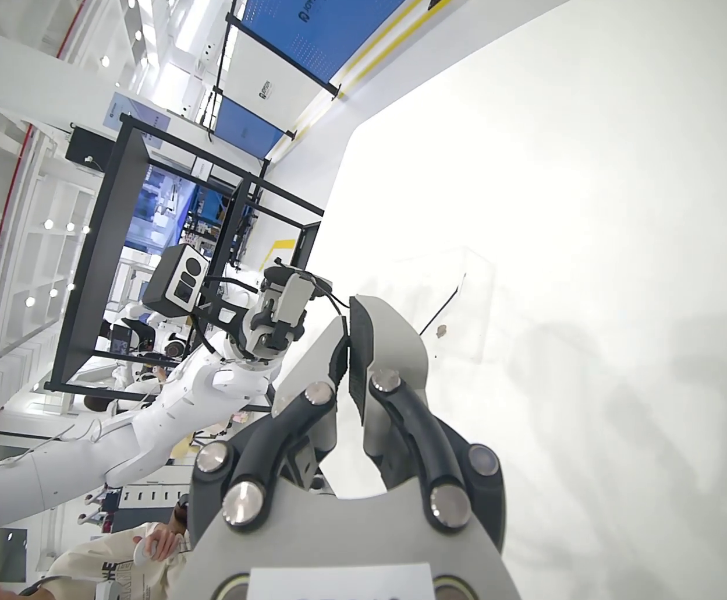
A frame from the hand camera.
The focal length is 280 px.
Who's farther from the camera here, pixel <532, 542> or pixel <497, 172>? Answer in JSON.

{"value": "pixel <497, 172>"}

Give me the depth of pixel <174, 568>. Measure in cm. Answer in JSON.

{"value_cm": 74.1}

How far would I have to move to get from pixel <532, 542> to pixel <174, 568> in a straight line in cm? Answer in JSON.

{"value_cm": 104.4}

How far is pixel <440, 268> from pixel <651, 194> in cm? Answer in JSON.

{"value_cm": 17.9}

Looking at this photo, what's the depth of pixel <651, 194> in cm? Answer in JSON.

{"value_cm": 17.4}

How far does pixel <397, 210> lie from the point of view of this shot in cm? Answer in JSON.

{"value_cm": 40.2}

